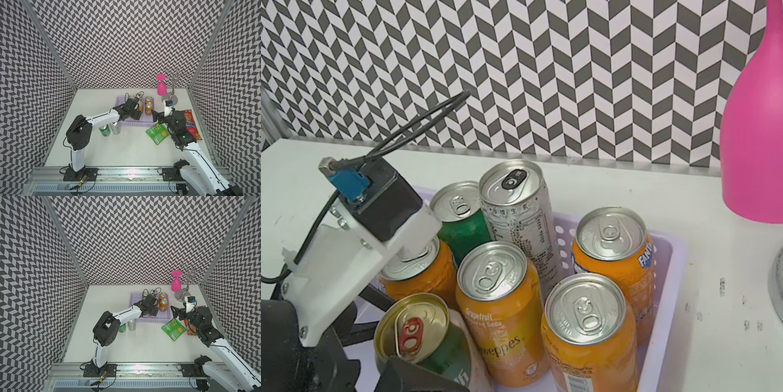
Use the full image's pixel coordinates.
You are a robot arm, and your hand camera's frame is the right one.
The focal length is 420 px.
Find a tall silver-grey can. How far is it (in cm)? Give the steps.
Pixel: (516, 207)
Edge pixels: (493, 235), (554, 220)
Span in pixels = √((554 − 493)² + (235 − 220)²) = 63 px
Real span ≈ 5.4 cm
Distance from the camera = focal length × real span ÷ span in pixels = 420 × 5.4 ÷ 63 = 36.0 cm
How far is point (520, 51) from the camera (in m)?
0.528
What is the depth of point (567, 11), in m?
0.478
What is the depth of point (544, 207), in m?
0.351
